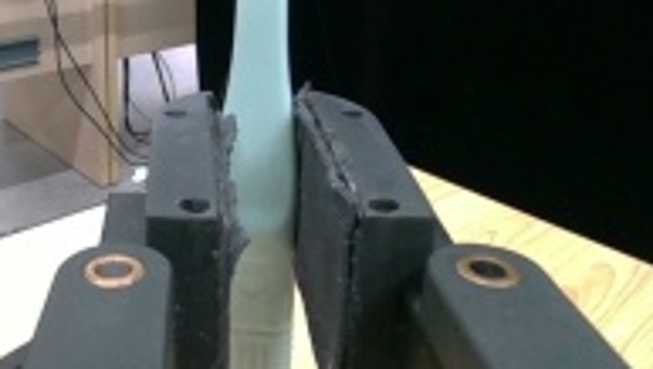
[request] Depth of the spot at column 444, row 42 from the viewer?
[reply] 141.6 cm
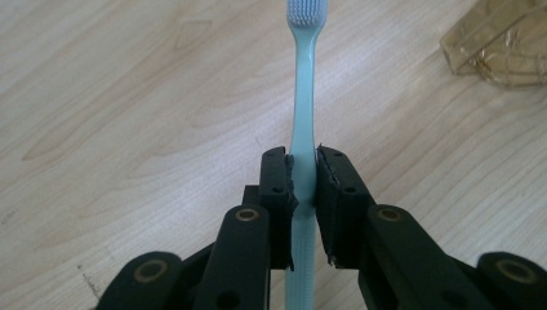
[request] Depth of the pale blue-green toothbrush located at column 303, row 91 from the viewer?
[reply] 9.4 cm
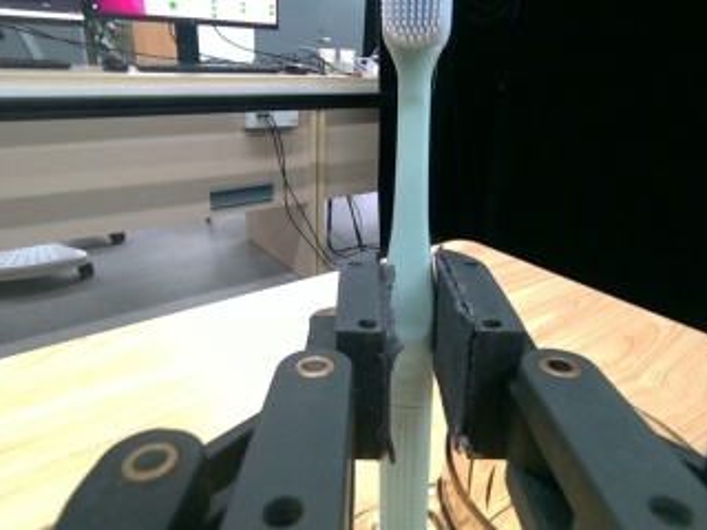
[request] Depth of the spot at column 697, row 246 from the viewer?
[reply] 101.2 cm
